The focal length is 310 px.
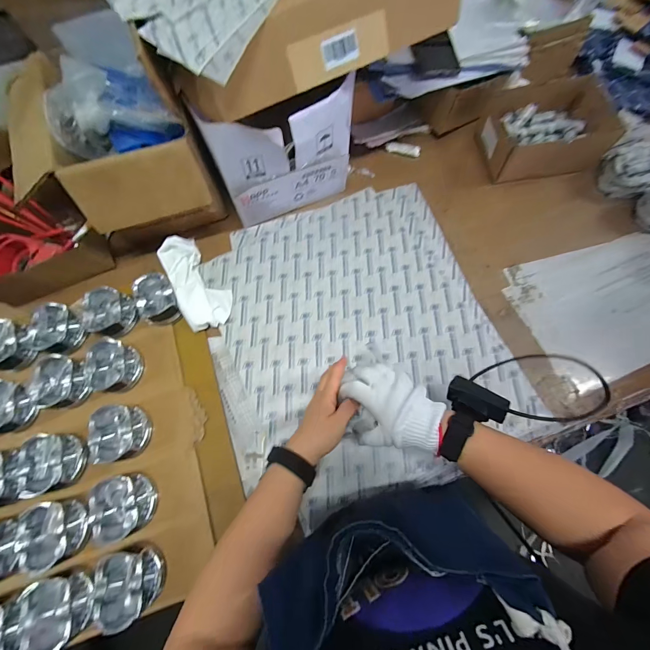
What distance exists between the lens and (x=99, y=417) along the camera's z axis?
476mm

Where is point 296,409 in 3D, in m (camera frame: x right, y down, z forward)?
(-0.045, 0.136, 0.493)

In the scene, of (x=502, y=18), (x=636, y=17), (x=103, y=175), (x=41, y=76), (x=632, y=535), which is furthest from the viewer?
(x=636, y=17)

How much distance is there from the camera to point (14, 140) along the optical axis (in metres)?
0.533

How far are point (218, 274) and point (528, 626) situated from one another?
0.585 metres

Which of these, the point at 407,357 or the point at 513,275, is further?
the point at 513,275

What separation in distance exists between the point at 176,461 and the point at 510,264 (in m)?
0.669

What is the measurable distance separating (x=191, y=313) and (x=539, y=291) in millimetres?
619

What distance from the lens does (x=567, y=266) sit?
0.561 m

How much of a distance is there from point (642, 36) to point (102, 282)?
127.0 cm

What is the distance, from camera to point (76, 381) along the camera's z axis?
1.648 ft

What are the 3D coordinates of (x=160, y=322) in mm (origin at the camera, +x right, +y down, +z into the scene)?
(-300, -4, 563)

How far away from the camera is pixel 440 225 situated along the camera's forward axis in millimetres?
613

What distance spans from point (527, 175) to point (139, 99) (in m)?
0.736

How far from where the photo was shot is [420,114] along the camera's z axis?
0.690 meters

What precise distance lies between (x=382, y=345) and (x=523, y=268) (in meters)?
0.304

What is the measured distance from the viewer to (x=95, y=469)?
0.481 meters

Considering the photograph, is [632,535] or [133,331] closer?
[632,535]

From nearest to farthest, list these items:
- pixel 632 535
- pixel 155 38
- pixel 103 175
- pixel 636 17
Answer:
1. pixel 632 535
2. pixel 155 38
3. pixel 103 175
4. pixel 636 17

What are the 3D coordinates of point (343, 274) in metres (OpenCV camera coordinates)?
(0.035, -0.094, 0.577)

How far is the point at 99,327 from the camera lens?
52.7 cm

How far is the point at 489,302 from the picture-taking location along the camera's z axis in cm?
56.3

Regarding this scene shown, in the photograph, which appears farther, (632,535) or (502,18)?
(502,18)
